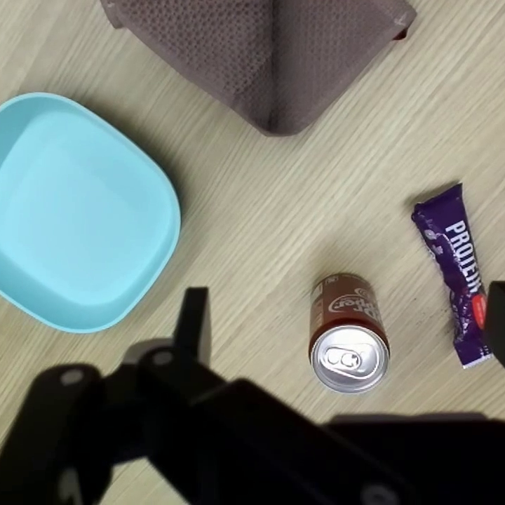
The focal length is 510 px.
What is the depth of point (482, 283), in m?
0.437
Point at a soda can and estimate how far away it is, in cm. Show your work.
Position in the image: (348, 341)
Endpoints: (311, 333), (384, 333)
Span in the image = 384 - 311 = 73 px
Real span ≈ 5.1 cm
Depth = focal length × real span / span in the image = 510 × 5.1 / 73 = 35.6 cm
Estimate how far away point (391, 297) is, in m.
0.449
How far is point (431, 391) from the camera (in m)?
0.471
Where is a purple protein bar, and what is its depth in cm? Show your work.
Position in the image: (439, 214)
Endpoints: (435, 196), (473, 365)
Span in the image = √((473 - 435)² + (365 - 196)²) = 173 px
Real span ≈ 14.7 cm
Depth = focal length × real span / span in the image = 510 × 14.7 / 173 = 43.3 cm
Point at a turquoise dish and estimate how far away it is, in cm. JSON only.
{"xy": [62, 204], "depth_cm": 45.7}
